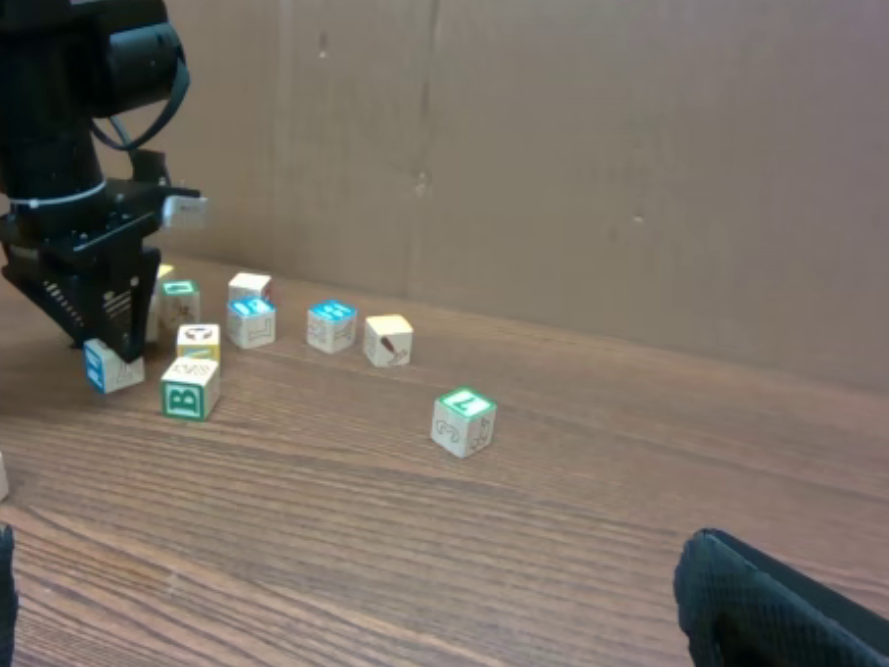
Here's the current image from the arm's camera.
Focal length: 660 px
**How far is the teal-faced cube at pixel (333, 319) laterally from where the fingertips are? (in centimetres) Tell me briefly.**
Probably 2.5 cm left.

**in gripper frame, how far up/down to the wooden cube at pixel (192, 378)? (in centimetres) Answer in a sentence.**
Move 14.6 cm down.

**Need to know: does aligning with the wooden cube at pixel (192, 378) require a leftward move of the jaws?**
yep

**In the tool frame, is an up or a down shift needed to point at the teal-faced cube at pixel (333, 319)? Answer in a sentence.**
You'd move down.

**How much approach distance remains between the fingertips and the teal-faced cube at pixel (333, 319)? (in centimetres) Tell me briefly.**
About 41.0 cm, forward only.

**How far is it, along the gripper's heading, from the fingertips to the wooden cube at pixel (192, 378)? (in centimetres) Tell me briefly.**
Roughly 30.8 cm ahead of the tips.

